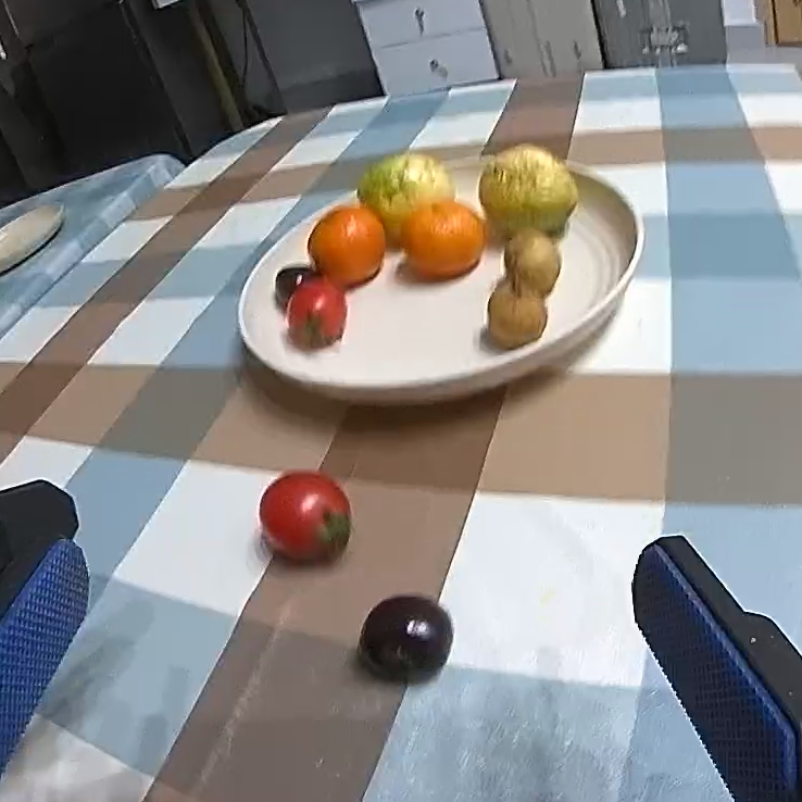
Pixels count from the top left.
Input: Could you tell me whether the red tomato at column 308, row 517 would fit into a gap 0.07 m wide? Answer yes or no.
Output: yes
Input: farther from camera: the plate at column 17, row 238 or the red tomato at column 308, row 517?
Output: the plate
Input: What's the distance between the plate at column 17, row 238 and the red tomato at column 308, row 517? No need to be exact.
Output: 0.94 m
